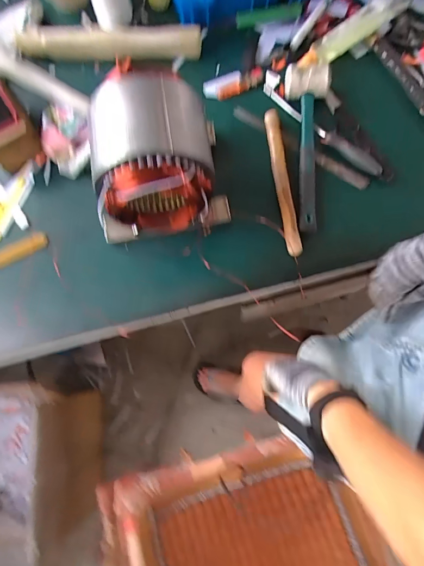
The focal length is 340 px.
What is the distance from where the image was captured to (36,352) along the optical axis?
53.4 centimetres

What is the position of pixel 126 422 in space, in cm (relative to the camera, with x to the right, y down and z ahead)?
(-28.4, 46.4, 115.0)

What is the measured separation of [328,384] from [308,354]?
14.2 cm

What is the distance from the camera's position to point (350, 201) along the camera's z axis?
1.964ft

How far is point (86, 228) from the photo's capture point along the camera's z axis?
559mm

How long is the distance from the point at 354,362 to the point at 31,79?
28.50 inches

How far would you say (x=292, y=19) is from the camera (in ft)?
2.09

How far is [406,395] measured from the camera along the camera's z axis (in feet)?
1.26

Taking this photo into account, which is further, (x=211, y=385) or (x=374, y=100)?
(x=211, y=385)

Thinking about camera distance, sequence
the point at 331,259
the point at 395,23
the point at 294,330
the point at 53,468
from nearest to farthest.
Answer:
1. the point at 331,259
2. the point at 395,23
3. the point at 53,468
4. the point at 294,330

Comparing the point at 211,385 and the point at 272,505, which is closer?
the point at 272,505

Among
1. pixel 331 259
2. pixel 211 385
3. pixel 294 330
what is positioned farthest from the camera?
pixel 294 330

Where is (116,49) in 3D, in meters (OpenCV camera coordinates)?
(-0.170, -0.413, 0.609)

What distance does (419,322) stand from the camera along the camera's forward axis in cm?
43.7

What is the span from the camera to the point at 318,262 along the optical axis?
0.54 metres

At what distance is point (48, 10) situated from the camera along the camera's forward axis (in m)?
0.66

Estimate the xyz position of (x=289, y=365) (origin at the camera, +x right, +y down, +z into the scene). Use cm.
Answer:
(10.9, 11.6, 48.5)

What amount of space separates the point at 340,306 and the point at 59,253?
36.91 inches

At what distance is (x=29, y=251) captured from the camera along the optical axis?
0.57 m

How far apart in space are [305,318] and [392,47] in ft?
2.68

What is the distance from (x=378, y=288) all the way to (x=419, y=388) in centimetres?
13.8

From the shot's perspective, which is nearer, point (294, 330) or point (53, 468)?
point (53, 468)

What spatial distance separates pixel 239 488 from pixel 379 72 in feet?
2.59
